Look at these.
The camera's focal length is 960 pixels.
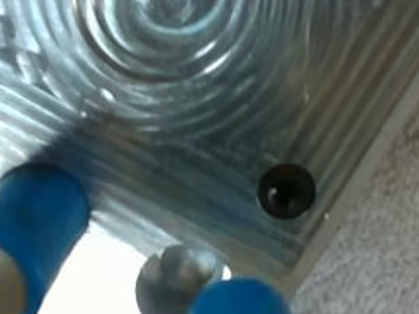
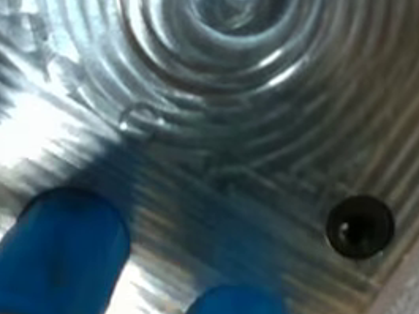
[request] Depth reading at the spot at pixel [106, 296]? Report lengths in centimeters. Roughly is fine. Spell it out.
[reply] Thirteen centimetres.
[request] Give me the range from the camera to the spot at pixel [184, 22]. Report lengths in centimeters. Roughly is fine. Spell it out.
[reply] Fourteen centimetres.
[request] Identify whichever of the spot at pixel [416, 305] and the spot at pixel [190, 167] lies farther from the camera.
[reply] The spot at pixel [416, 305].
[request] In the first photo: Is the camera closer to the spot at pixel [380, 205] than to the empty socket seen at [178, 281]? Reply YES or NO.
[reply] NO.
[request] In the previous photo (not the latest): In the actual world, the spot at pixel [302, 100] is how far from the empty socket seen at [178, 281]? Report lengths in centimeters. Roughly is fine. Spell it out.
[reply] Four centimetres.
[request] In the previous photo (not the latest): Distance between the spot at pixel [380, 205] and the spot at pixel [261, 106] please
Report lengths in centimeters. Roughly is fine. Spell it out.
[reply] Seven centimetres.
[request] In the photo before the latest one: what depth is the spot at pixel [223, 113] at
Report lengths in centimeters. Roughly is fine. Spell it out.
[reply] Seventeen centimetres.
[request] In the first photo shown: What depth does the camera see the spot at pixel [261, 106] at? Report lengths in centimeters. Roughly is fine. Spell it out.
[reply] Seventeen centimetres.
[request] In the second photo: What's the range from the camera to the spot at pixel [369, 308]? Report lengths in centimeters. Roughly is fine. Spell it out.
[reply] Fifteen centimetres.
